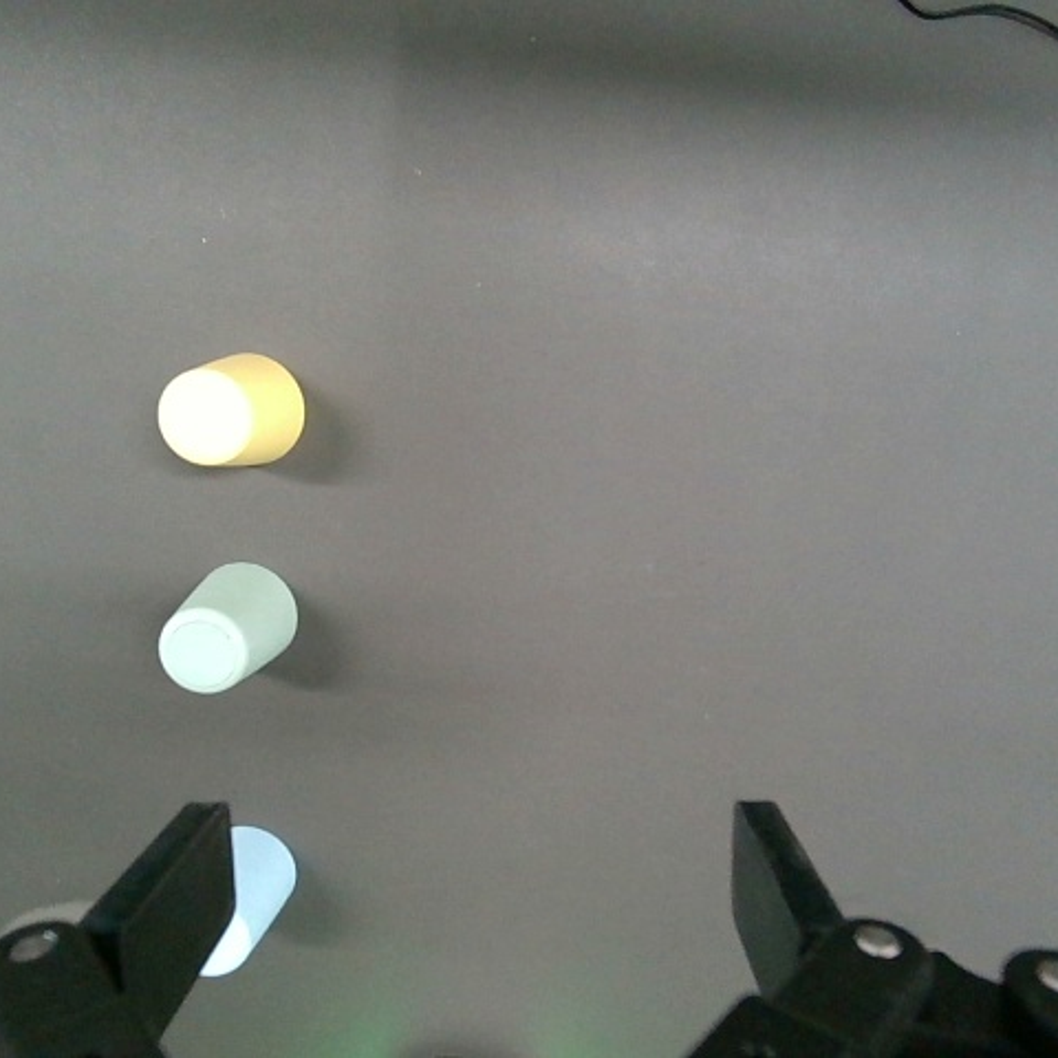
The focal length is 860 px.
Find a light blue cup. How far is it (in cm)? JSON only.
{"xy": [254, 893], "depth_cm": 60.0}
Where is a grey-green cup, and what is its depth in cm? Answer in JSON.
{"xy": [225, 629], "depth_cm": 51.9}
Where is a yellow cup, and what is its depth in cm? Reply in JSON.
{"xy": [232, 411], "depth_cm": 48.3}
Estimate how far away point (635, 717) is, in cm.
62.8
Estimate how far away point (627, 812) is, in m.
0.644
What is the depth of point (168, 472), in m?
0.591
